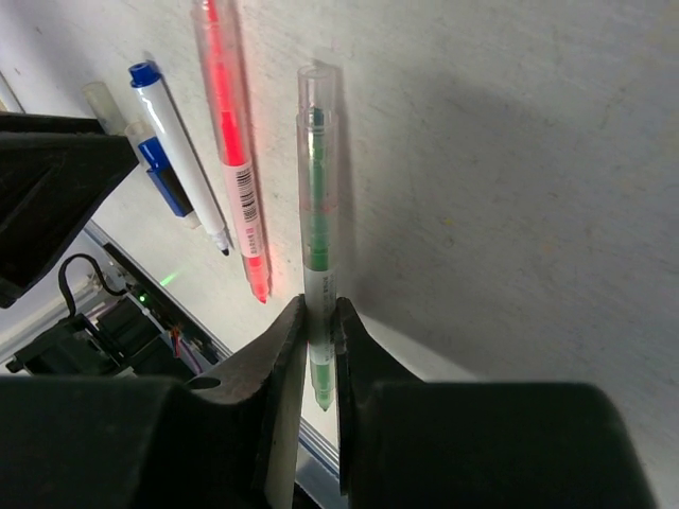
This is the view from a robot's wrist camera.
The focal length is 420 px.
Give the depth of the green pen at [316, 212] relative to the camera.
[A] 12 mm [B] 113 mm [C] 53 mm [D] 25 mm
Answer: B
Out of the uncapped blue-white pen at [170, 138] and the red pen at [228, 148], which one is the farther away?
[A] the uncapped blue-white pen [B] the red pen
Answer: A
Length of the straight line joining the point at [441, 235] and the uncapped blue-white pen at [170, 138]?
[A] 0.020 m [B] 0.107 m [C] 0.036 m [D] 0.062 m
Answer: B
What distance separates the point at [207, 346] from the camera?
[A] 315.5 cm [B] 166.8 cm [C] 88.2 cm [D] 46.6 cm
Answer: D
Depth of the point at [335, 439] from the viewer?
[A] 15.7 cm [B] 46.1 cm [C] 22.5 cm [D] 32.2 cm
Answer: D
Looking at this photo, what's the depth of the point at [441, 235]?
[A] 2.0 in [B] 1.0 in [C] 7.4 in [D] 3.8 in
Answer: D
